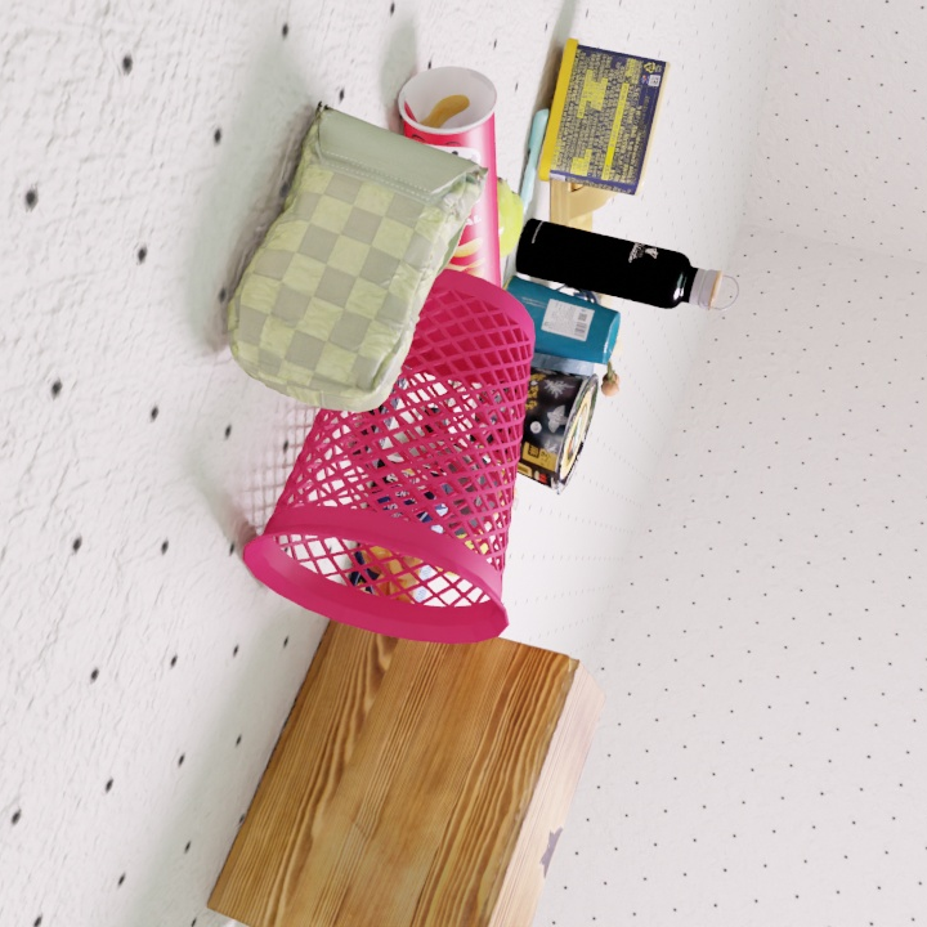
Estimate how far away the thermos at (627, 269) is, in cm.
124.2
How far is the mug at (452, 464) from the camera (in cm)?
109.1
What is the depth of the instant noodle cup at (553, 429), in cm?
128.2
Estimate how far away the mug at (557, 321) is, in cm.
125.3
